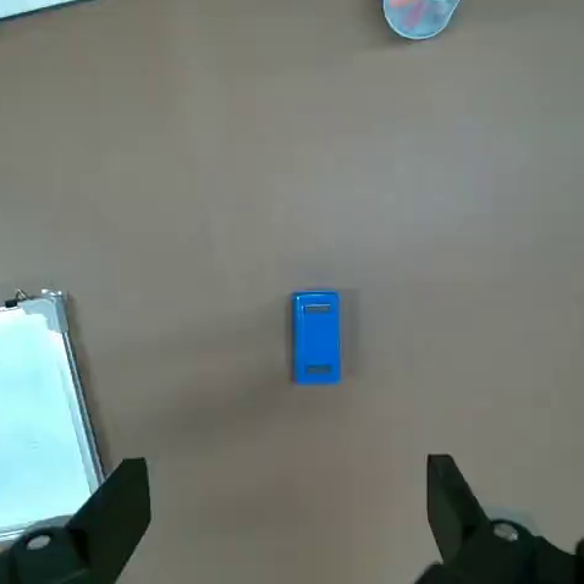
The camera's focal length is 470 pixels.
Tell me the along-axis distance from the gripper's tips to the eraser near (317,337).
39.1 centimetres

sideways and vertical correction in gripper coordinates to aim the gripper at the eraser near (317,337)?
0.6 centimetres right, 4.3 centimetres down

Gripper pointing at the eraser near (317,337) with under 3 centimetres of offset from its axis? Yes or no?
no

